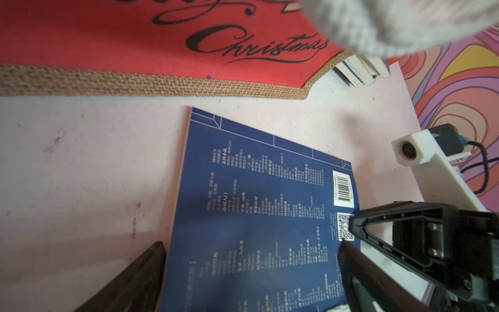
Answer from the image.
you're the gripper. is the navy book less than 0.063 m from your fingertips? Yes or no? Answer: yes
